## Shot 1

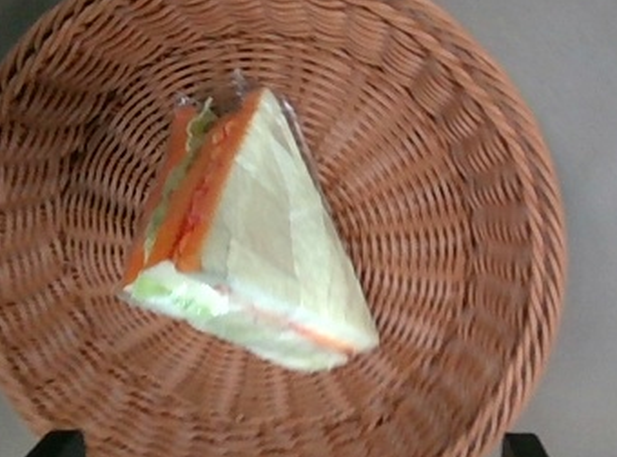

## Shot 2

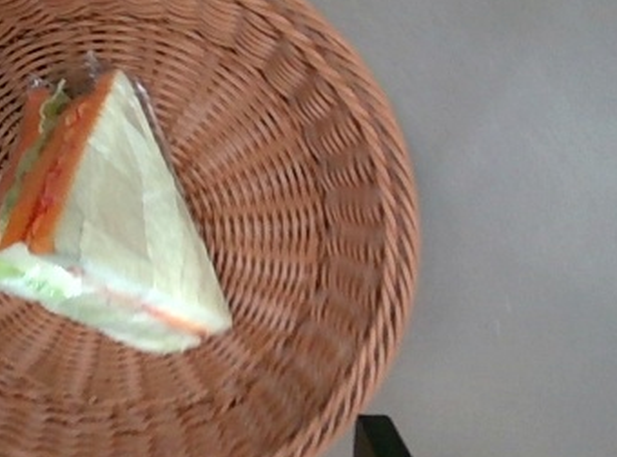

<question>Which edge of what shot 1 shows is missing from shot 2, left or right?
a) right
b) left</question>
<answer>b</answer>
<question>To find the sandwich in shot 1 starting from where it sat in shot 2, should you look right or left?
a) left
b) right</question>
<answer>b</answer>
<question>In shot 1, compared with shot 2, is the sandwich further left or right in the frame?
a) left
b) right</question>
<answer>b</answer>
